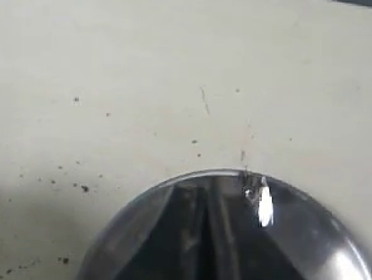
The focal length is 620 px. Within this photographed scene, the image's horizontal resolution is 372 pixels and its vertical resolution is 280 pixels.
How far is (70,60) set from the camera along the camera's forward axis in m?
0.532

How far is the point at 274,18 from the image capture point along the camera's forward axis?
556 millimetres

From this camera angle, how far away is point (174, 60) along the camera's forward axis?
0.532 meters

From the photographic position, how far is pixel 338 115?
19.95 inches

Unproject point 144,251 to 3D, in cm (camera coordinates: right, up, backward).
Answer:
(-0.6, -1.6, -9.2)

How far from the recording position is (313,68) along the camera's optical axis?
52.9cm

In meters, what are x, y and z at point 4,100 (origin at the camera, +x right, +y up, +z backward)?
(-0.148, 0.032, -0.511)

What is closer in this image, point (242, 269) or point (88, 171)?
point (242, 269)

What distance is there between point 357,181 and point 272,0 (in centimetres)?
19.1

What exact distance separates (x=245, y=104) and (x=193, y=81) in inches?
1.95

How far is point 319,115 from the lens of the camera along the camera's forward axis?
19.95 inches

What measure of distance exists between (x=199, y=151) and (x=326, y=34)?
0.544ft

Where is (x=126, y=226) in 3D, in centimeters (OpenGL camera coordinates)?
(-4.1, -5.9, -44.1)

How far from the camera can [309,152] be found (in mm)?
489

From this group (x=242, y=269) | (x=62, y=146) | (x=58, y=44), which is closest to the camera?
(x=242, y=269)

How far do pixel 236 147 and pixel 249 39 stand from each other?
11.0cm

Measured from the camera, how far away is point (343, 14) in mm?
558

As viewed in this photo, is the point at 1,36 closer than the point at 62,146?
No

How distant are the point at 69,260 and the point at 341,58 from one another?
279 mm

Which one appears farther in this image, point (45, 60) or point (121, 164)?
point (45, 60)

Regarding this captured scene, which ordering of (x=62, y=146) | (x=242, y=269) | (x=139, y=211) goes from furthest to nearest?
(x=62, y=146)
(x=139, y=211)
(x=242, y=269)

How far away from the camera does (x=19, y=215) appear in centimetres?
46.3

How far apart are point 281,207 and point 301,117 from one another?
0.293ft
